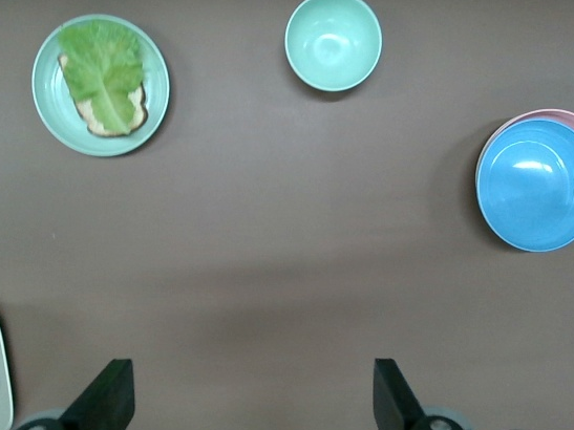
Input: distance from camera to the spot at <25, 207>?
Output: roughly 624 mm
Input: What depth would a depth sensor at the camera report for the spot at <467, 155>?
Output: roughly 635 mm
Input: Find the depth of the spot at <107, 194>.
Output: roughly 625 mm
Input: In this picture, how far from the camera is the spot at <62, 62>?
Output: roughly 581 mm
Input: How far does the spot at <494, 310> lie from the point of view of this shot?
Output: roughly 663 mm
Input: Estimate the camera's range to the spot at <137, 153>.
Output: roughly 620 mm
